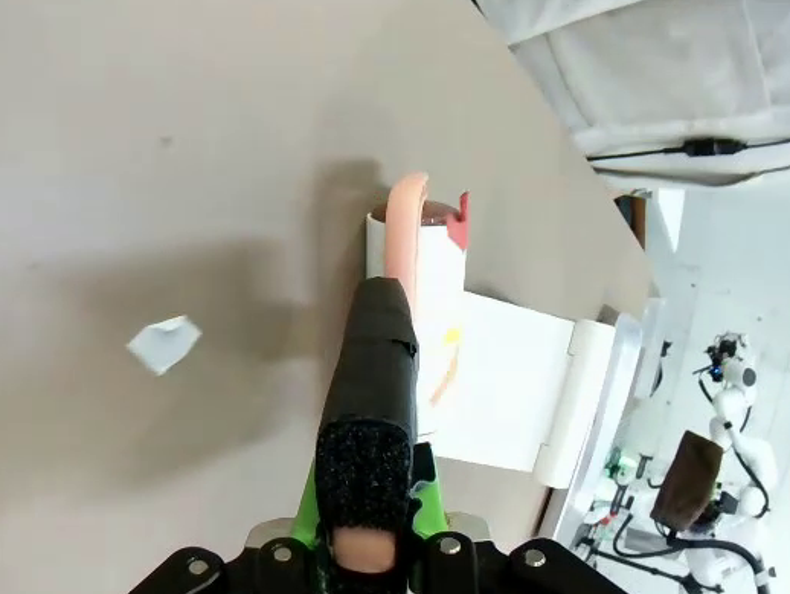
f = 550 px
> Let's figure out how wide the small white paper scrap at (x=165, y=345) is. Report lengths in centimetres.
About 2cm.
> What's the z-distance of the table at (x=67, y=132) from the camera (centimetres)?
About 14cm.
